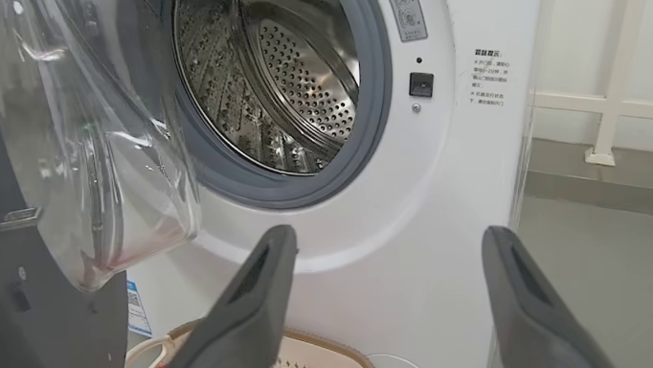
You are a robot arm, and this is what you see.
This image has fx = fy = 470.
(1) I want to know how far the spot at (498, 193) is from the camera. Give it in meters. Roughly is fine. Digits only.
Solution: 0.43
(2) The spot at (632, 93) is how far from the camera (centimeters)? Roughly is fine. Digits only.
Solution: 127
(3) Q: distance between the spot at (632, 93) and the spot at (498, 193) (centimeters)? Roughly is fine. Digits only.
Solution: 112
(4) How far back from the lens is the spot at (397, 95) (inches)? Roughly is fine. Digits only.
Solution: 18
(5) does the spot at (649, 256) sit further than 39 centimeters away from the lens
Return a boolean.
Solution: True
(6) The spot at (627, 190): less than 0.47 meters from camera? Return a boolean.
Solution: False
